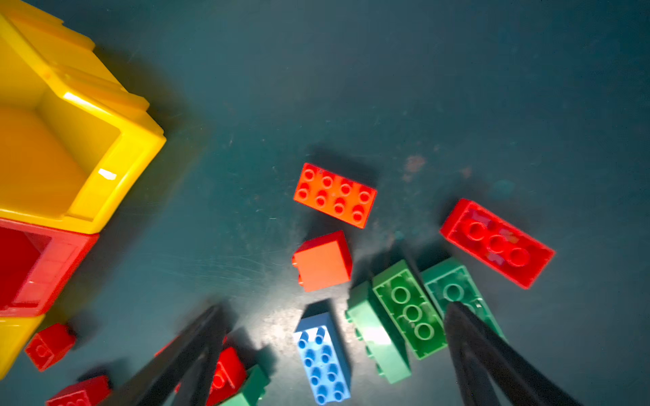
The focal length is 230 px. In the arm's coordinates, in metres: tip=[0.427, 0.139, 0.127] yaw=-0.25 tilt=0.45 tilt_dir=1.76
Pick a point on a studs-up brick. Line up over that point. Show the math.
Studs-up brick: at (330, 193)
Going straight down, the gripper lands at: (345, 249)
Gap right in the picture ≈ -0.013 m
Gap up in the picture ≈ 0.042 m
Picture right, in the arm's axes = (cos(yaw), sin(yaw)) = (cos(-0.25), sin(-0.25)) = (0.969, -0.247)
Picture up, in the arm's axes = (-sin(yaw), cos(yaw)) = (0.247, 0.969)
Move = gap right · picture right + gap up · picture up = -0.013 · (0.969, -0.247) + 0.042 · (0.247, 0.969) = (-0.002, 0.044) m
New position = tip + move = (0.427, 0.139) + (-0.002, 0.044) = (0.425, 0.183) m
Distance to move = √((-0.002)² + 0.044²) = 0.044 m
Lined up before the move (within 0.02 m)? 0.044 ≥ 0.02, so no
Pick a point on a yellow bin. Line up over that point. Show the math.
Yellow bin: at (82, 138)
Going straight down, the gripper lands at: (345, 249)
Gap right in the picture ≈ -0.280 m
Gap up in the picture ≈ 0.091 m
Picture right, in the arm's axes = (cos(yaw), sin(yaw)) = (cos(-0.25), sin(-0.25)) = (0.969, -0.247)
Picture up, in the arm's axes = (-sin(yaw), cos(yaw)) = (0.247, 0.969)
Move = gap right · picture right + gap up · picture up = -0.280 · (0.969, -0.247) + 0.091 · (0.247, 0.969) = (-0.249, 0.157) m
New position = tip + move = (0.427, 0.139) + (-0.249, 0.157) = (0.178, 0.296) m
Distance to move = √((-0.249)² + 0.157²) = 0.294 m
Lined up before the move (within 0.02 m)? 0.294 ≥ 0.02, so no
